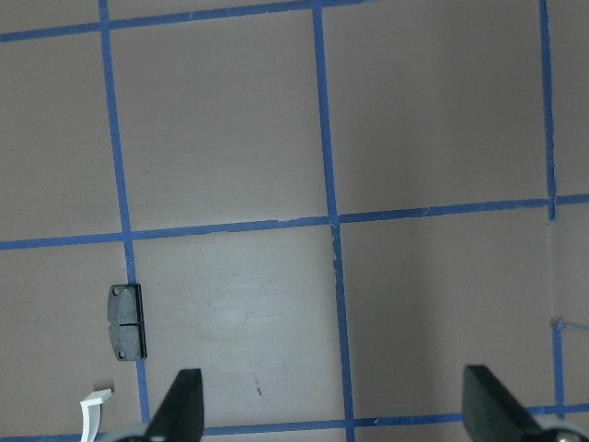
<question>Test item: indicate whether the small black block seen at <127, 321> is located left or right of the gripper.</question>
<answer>Horizontally, the small black block seen at <127, 321> is offset from the gripper to the left.</answer>
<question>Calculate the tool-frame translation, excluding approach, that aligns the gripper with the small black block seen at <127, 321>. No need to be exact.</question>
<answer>Aligning the claw with the small black block seen at <127, 321> in gripper coordinates takes 0.21m left and 0.09m down.</answer>
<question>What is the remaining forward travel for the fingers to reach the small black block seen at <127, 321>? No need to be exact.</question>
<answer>Depth-wise, along the approach, the small black block seen at <127, 321> lies in front of the fingers by 0.32m.</answer>
